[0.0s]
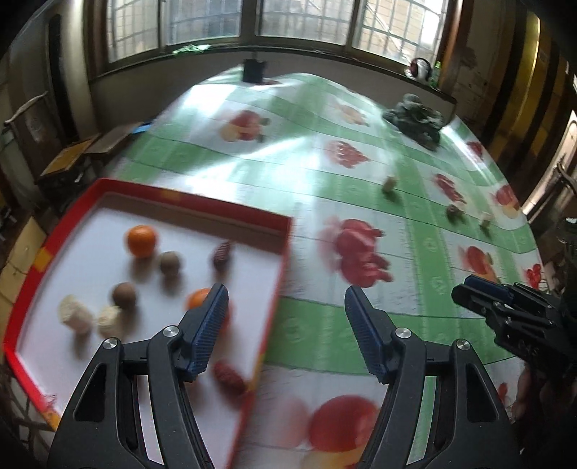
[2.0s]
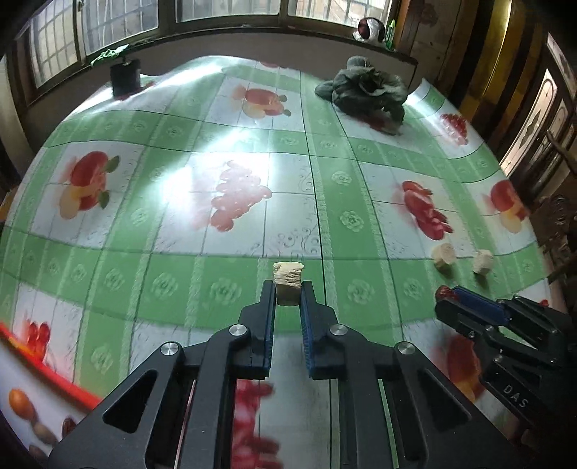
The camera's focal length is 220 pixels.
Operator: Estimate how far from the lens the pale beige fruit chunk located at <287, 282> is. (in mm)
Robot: 115 mm
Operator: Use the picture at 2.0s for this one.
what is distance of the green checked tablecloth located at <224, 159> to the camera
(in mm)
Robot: 234 mm
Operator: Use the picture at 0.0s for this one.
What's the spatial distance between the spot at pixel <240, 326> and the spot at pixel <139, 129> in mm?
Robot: 404 mm
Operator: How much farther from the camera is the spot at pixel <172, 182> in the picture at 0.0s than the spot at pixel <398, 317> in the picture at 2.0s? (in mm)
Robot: 115 mm
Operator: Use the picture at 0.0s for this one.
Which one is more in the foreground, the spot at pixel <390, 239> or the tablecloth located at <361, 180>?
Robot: the spot at pixel <390, 239>
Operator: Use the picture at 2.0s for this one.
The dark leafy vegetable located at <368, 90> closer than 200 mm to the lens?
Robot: no
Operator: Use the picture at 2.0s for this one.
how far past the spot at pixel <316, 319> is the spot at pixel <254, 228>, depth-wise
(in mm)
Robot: 98 mm
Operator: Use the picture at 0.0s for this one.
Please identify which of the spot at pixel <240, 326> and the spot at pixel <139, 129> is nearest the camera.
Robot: the spot at pixel <240, 326>
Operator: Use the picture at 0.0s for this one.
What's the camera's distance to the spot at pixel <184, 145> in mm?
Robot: 301 mm
